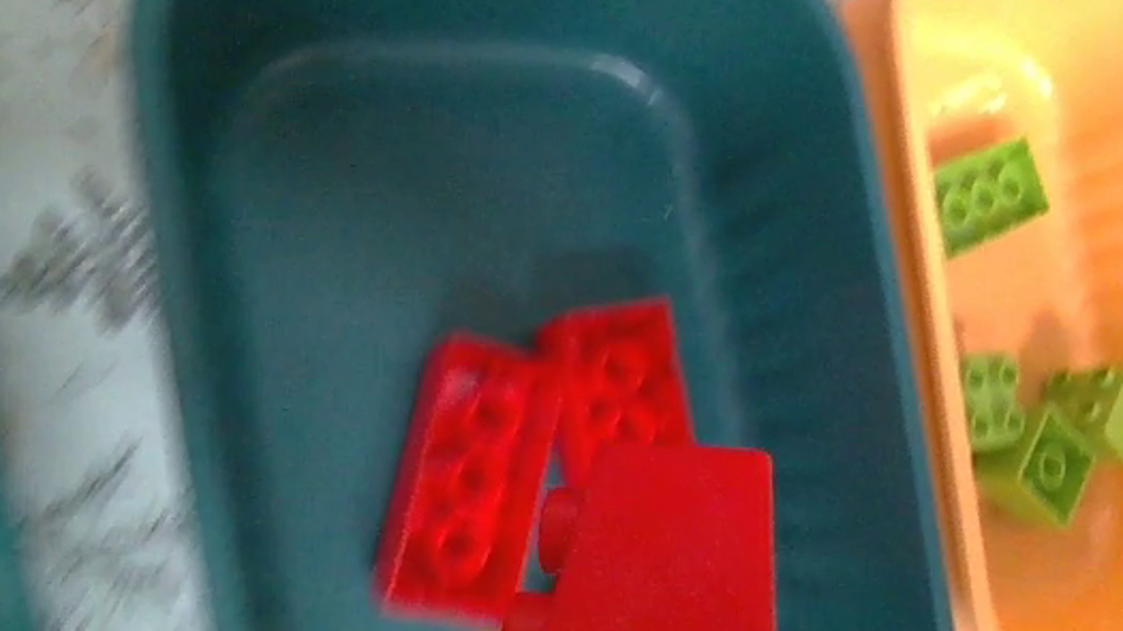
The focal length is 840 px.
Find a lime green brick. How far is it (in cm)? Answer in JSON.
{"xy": [989, 191], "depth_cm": 30.4}
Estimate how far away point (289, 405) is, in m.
0.203
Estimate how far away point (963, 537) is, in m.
0.215
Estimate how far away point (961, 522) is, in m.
0.215
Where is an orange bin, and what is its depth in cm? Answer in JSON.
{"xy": [1042, 20], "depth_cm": 30.6}
